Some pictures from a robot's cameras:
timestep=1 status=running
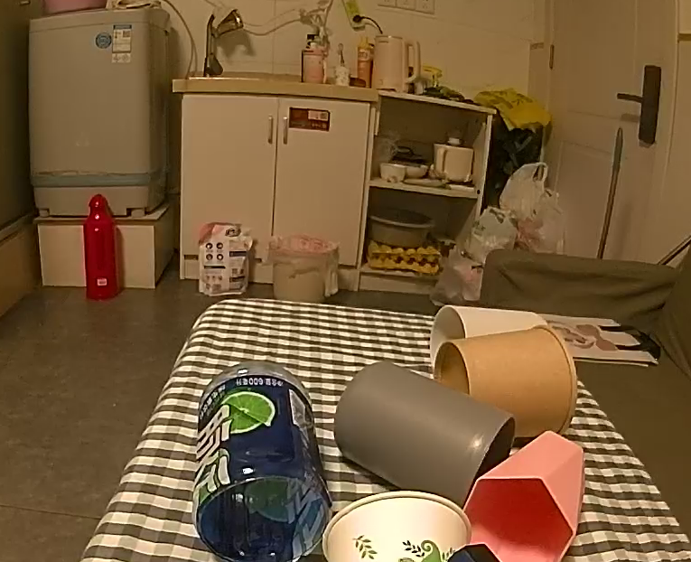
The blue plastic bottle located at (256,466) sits 24.3 centimetres from the camera.
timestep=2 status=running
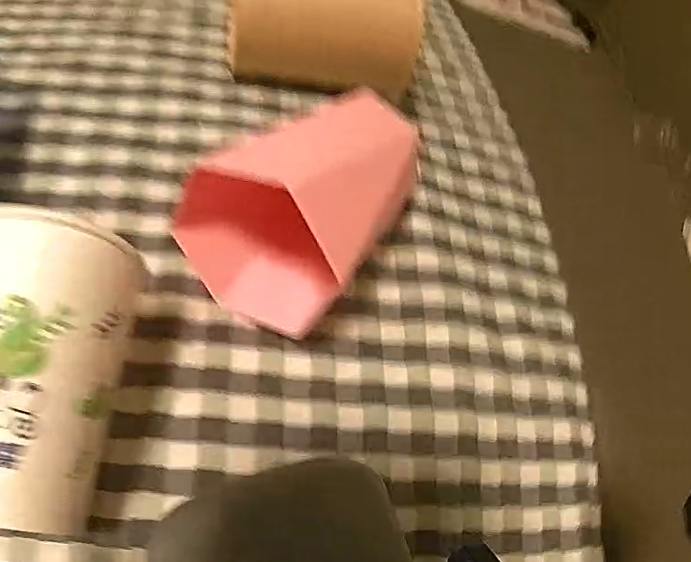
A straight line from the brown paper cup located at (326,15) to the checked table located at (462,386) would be 17.4 centimetres long.
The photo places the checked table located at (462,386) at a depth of 22.3 centimetres.
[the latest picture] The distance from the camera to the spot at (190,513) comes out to 11.5 centimetres.
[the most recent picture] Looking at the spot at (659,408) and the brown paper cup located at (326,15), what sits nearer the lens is the brown paper cup located at (326,15).
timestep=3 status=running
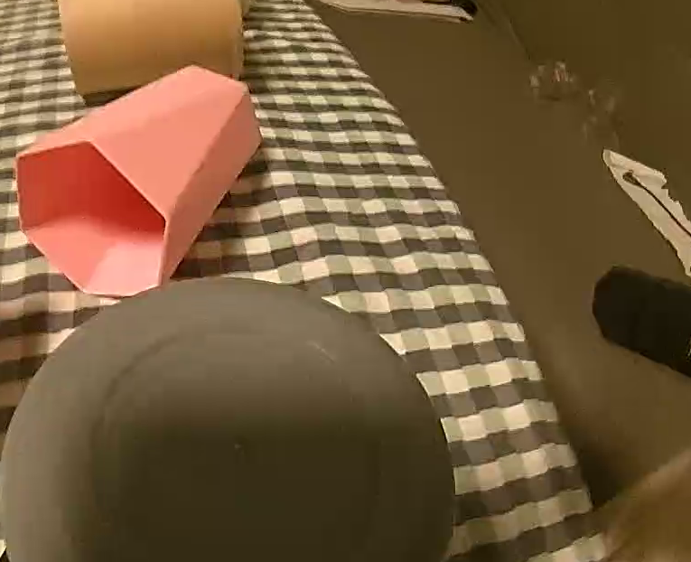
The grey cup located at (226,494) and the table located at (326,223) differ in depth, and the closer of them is the grey cup.
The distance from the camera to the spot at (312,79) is 33.4 centimetres.
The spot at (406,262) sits 23.9 centimetres from the camera.
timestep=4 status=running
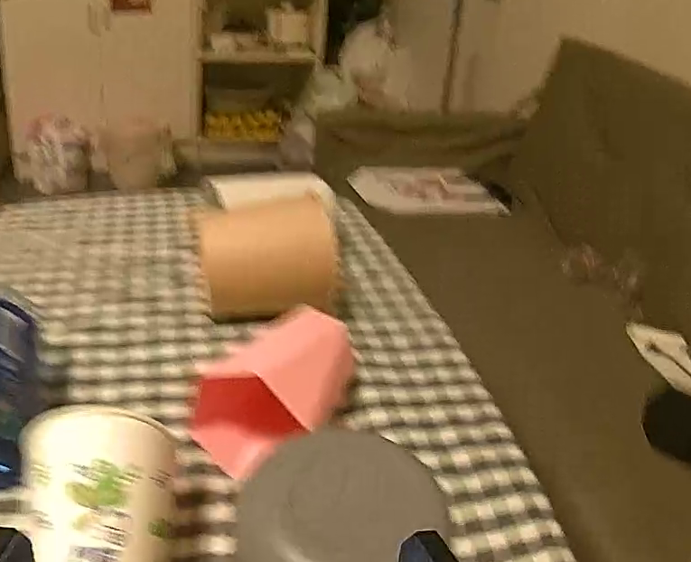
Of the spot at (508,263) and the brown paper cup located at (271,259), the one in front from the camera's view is the brown paper cup located at (271,259).
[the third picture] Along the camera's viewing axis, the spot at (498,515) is 17.5 centimetres out.
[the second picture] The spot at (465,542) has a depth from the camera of 18.9 centimetres.
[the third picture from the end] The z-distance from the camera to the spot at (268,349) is 20.3 centimetres.
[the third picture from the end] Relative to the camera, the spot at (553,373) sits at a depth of 24.4 centimetres.
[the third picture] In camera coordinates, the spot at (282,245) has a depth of 23.0 centimetres.
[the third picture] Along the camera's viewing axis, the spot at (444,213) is 27.1 centimetres out.
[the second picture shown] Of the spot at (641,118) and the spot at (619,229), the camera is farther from the spot at (641,118).
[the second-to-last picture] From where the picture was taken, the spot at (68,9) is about 22.6 centimetres away.
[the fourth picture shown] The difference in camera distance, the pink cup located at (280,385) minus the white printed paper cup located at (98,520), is 7.7 centimetres.
